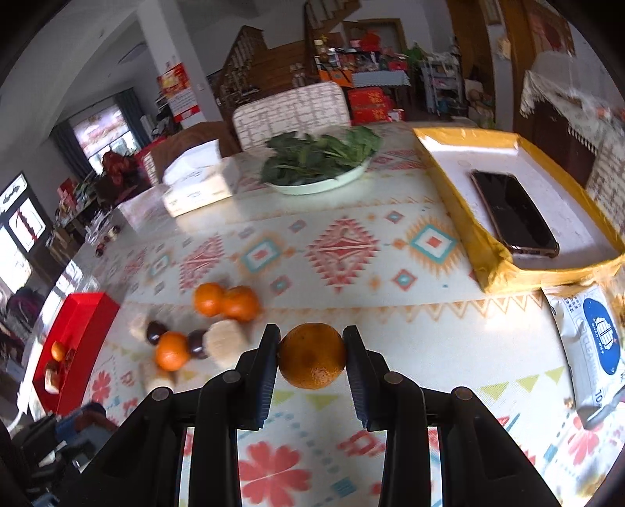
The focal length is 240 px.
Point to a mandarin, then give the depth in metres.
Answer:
(312,355), 0.097 metres

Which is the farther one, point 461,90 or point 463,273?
point 461,90

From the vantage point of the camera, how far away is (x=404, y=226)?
23.4cm

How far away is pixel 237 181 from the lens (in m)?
0.427

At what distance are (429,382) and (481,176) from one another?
0.270m

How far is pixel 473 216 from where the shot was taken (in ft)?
0.516

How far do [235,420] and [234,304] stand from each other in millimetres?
133

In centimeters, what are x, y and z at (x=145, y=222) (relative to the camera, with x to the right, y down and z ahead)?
(-39.9, -11.5, 47.9)

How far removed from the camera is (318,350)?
0.099m

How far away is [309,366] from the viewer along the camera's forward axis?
0.096 meters

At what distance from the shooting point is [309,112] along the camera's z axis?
27.73 inches

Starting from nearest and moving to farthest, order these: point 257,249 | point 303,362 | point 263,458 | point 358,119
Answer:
point 303,362 < point 263,458 < point 257,249 < point 358,119

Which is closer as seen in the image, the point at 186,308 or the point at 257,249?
the point at 186,308

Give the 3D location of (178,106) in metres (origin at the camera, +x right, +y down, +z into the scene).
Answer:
(-1.411, -1.768, 1.863)

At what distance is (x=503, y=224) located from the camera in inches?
7.12

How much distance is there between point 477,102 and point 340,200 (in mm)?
3346

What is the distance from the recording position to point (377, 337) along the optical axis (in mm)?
165

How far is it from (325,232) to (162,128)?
3.083 metres
